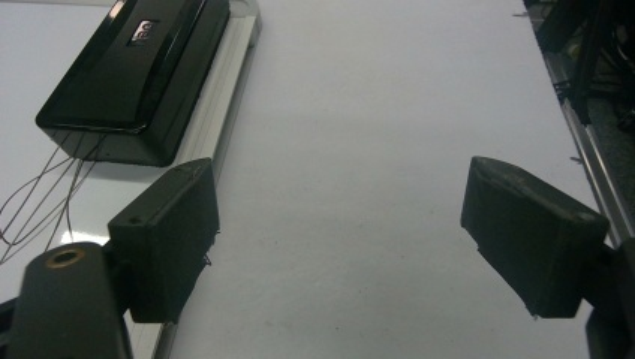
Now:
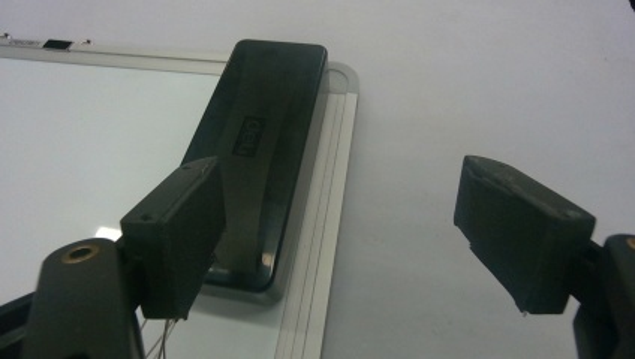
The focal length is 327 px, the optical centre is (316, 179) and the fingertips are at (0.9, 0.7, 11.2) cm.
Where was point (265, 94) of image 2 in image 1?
[161, 4]
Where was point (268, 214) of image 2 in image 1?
[150, 83]
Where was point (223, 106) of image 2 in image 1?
[124, 10]
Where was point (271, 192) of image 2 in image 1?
[155, 69]
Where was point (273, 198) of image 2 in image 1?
[156, 73]
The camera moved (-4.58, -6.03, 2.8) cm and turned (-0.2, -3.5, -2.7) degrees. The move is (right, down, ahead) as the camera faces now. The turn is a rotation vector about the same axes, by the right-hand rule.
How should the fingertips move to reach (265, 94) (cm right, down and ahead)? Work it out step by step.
Match in image 1: (161, 4)
Lens distortion: small
Without the rotation = (161, 4) rotated by (0.2, 3.5, 2.7) degrees = (193, 1)
Parallax in y = 1 - 94 = -93 px
Pixels from centre = 1 - 179 = -178 px
Depth = (focal length * move down - pixels from centre * move ahead) / parallax = (327 * (-6.03) - (-178) * 2.8) / (-93) = (-1971.81 - (-498.4)) / (-93) = -1473.41 / (-93) = 15.8 cm
Right of the camera = (x - centre x) * depth / focal length = (265 - 316) * 15.8 / 327 = -2.5 cm
Down from the camera = (y - centre y) * depth / focal length = (94 - 179) * 15.8 / 327 = -4.1 cm
From the fingertips = (right, down, depth) - fingertips = (-2.5, -4.1, 15.8) - (0.9, 0.7, 11.2) = (-3.4, -4.8, 4.6) cm
Would the fingertips close on that exact spot? no
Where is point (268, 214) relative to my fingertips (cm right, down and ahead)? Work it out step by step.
Match in image 1: (150, 83)
Lens distortion: small
Without the rotation = (150, 83) rotated by (0.2, 3.5, 2.7) degrees = (179, 77)
Parallax in y = 77 - 214 = -137 px
Pixels from centre = 77 - 179 = -102 px
Depth = (focal length * move down - pixels from centre * move ahead) / parallax = (327 * (-6.03) - (-102) * 2.8) / (-137) = (-1971.81 - (-285.6)) / (-137) = -1686.21 / (-137) = 12.3 cm
Right of the camera = (x - centre x) * depth / focal length = (268 - 316) * 12.3 / 327 = -1.8 cm
Down from the camera = (y - centre y) * depth / focal length = (214 - 179) * 12.3 / 327 = 1.3 cm
From the fingertips = (right, down, depth) - fingertips = (-1.8, 1.3, 12.3) - (0.9, 0.7, 11.2) = (-2.7, 0.6, 1.1) cm
Would the fingertips close on that exact spot? maybe
